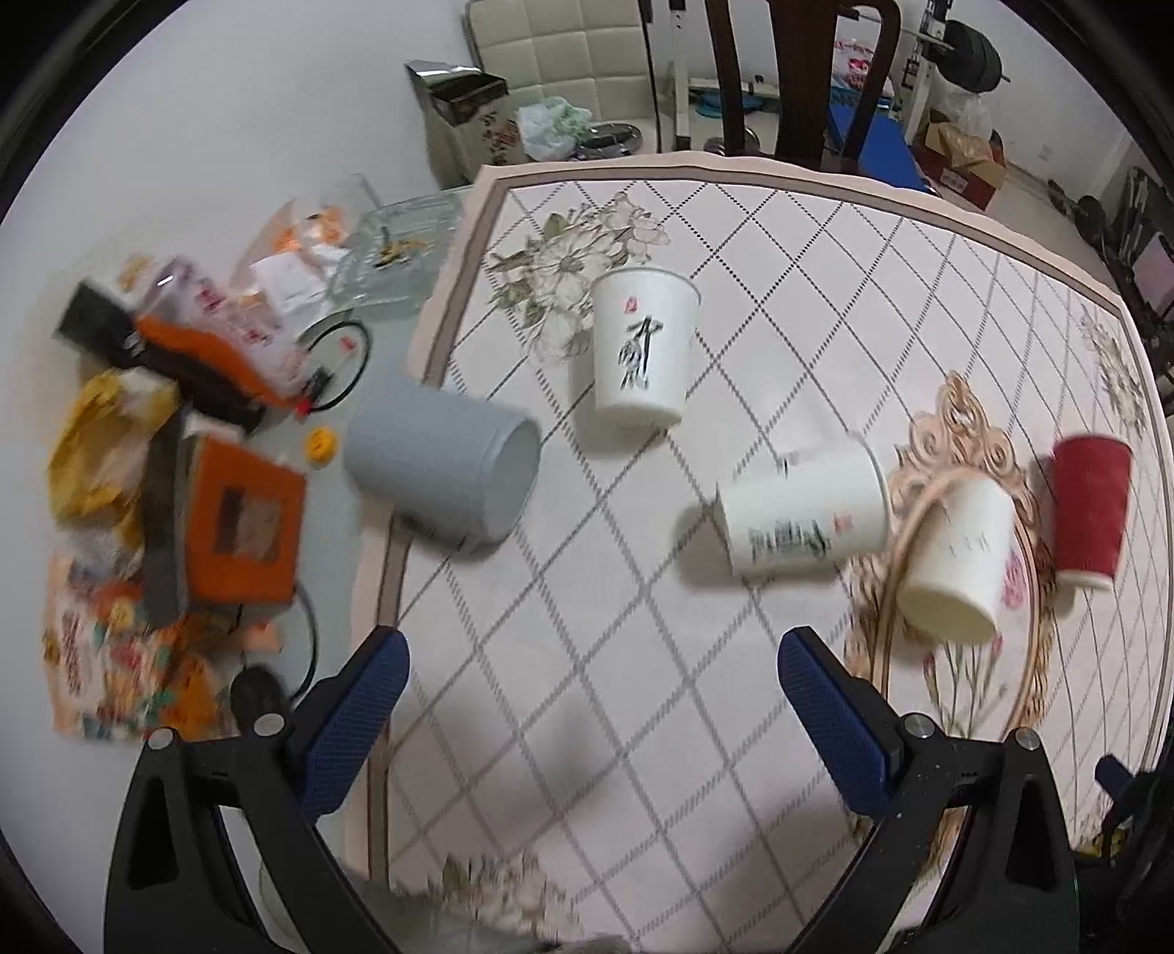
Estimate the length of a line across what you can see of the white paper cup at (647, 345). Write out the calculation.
Real size ~ 5.7 cm
Endpoints: (593, 345), (689, 346)
Apparent size = sqrt((689 - 593)**2 + (346 - 345)**2) = 96 px
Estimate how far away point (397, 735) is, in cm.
27.2
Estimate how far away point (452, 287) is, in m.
0.352
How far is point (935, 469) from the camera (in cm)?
25.0
